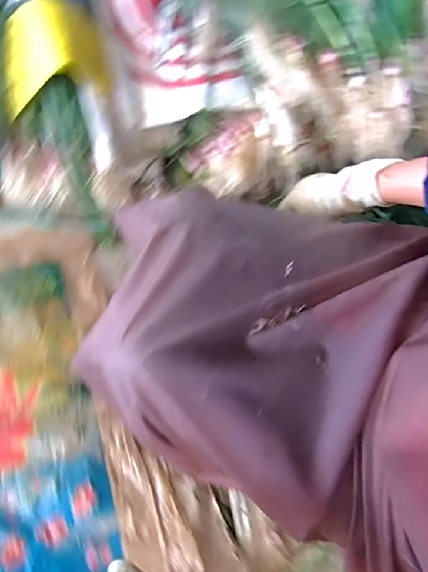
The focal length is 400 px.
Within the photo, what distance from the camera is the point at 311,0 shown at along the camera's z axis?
610mm

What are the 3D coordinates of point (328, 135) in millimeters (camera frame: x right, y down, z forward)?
(191, -252, 661)

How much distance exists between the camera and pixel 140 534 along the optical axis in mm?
654

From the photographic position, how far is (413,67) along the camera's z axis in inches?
23.28

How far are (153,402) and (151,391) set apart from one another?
15mm

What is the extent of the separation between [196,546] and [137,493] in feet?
0.409

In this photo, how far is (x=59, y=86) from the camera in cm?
57.9

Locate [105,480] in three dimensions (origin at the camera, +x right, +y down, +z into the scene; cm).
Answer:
(-18.4, 32.9, 68.0)

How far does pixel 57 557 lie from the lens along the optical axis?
0.637 metres

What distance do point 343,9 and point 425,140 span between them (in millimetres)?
241

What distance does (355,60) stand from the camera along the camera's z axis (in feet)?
2.010

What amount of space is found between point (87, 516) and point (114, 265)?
0.431 m

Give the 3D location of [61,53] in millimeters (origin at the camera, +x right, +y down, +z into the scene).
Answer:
(-223, -339, 562)

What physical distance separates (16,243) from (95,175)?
0.190 m

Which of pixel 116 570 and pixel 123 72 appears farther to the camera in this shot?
pixel 123 72

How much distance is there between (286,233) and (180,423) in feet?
0.695

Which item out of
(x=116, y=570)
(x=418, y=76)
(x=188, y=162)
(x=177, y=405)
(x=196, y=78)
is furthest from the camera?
(x=188, y=162)

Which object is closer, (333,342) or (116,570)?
(116,570)

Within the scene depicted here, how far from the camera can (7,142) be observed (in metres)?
0.639

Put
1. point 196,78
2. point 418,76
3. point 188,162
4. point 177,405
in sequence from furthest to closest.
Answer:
1. point 188,162
2. point 196,78
3. point 418,76
4. point 177,405

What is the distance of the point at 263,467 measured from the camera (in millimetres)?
366

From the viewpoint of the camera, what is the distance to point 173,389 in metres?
0.357

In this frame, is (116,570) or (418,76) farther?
(418,76)
